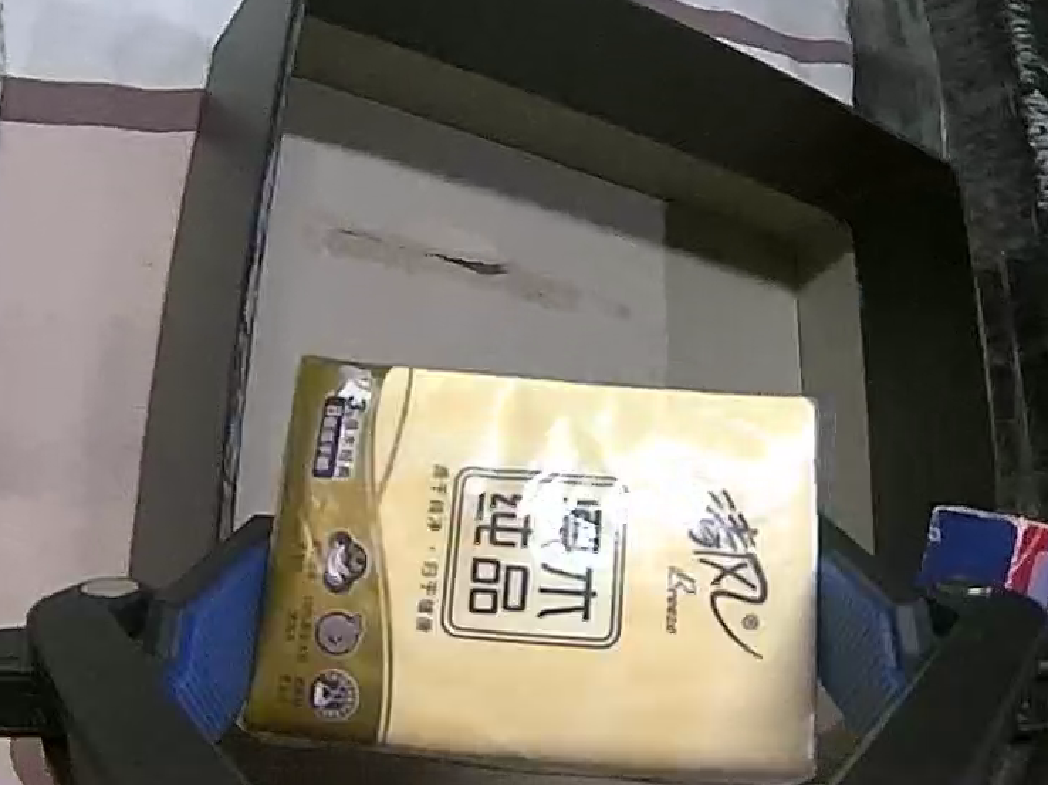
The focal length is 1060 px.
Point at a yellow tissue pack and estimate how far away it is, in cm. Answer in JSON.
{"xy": [528, 571], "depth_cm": 12.8}
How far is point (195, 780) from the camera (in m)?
0.07
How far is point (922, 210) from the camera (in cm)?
29.5
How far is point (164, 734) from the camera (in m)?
0.07
